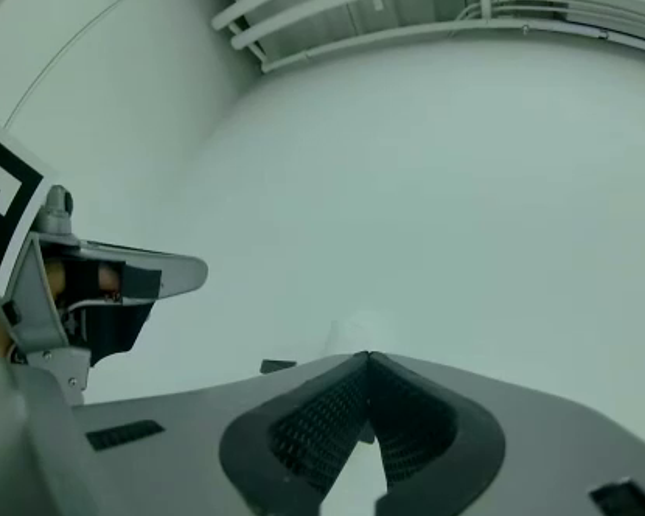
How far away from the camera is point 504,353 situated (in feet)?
0.926

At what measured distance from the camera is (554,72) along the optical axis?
43.3 centimetres

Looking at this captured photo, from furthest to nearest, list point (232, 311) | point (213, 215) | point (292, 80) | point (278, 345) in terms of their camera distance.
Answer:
point (292, 80) > point (213, 215) > point (232, 311) > point (278, 345)

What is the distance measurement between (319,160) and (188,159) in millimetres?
904

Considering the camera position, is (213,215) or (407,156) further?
(213,215)

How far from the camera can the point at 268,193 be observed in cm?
70.8

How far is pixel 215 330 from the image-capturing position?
55.8 cm

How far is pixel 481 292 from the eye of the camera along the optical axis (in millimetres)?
337

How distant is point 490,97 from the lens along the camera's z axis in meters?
0.512

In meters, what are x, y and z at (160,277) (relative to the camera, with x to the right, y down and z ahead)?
(-0.101, 0.013, 0.139)

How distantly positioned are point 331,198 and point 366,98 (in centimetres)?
48.5

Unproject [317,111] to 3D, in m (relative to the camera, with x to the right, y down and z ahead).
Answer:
(-0.038, -0.575, 0.838)

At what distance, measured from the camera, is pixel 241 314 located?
0.543 meters

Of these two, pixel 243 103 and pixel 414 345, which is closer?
pixel 414 345

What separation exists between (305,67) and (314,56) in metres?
0.100

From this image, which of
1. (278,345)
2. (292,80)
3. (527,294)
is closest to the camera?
(527,294)

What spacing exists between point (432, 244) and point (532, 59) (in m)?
0.959

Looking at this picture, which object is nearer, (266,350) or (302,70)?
(266,350)

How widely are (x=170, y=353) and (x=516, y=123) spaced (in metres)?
1.127

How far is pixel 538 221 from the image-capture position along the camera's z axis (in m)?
0.328

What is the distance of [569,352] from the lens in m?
0.228

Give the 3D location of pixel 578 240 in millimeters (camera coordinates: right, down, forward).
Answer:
(466, -26, 274)

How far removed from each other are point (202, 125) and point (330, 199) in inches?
44.26
